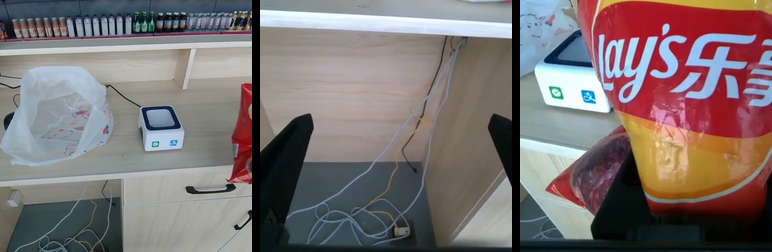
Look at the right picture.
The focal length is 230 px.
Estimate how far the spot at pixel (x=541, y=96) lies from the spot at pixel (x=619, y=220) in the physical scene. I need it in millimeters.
334
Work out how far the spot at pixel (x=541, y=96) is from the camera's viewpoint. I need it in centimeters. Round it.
36
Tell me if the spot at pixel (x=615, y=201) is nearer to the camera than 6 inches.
yes
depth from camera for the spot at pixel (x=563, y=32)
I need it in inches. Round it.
18
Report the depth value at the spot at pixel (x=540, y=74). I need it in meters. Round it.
0.31
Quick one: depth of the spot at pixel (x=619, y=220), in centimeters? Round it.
7
